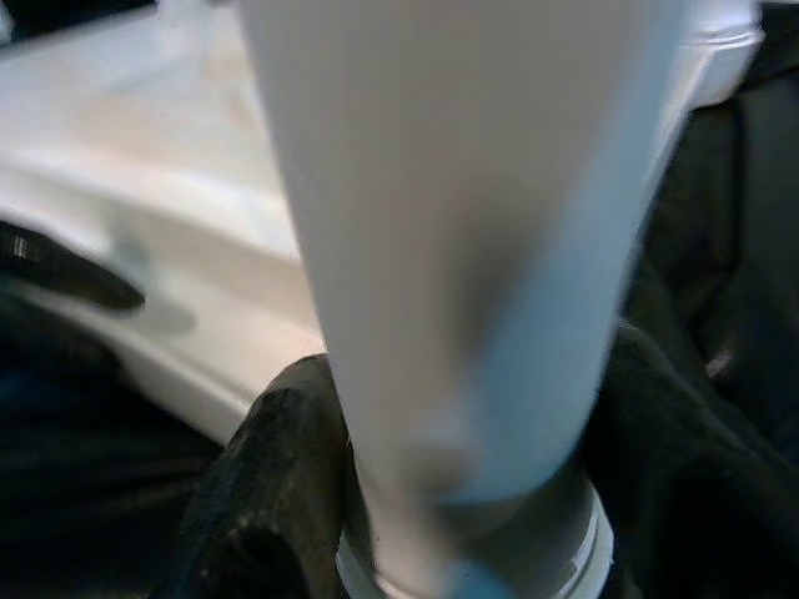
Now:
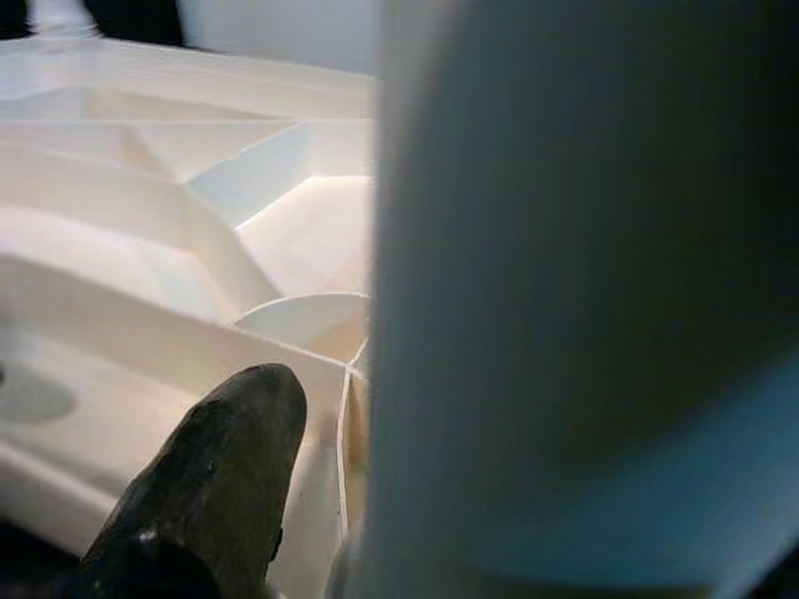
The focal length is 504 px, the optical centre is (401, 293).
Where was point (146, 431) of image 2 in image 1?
[242, 345]
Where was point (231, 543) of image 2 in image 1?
on the gripper
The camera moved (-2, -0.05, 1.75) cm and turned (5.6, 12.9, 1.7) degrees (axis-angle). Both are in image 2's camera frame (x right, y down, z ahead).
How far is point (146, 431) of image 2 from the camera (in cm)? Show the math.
Same point in image 1: (242, 345)
Lens distortion: small
Corrected for the turn = (242, 345) rotated by (-5.6, -12.9, -1.7) degrees = (104, 411)
Shift in x = 104 - 146 = -42 px
Pixels from centre = 104 - 401 = -297 px
Depth = (focal length × move right - pixels from centre × move ahead) / shift = (504 × (-2) - (-297) × 1.75) / (-42) = (-1008 - (-519.75)) / (-42) = -488.25 / (-42) = 11.6 cm
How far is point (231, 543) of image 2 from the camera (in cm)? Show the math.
Same point in image 1: it moves with the camera, so can't triangulate
Depth ≈ 6.7 cm
